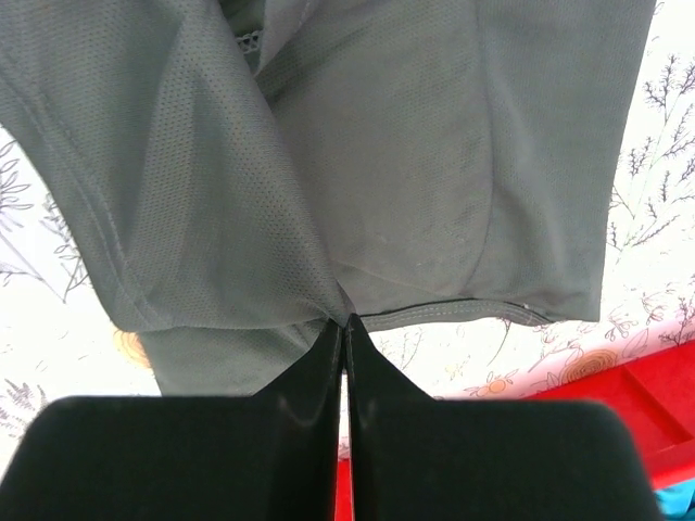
| distance from camera to the surface at x=258, y=375 | 20.0 cm |
| the surface at x=506, y=27 depth value | 15.2 cm |
| depth to the surface at x=295, y=289 | 14.8 cm |
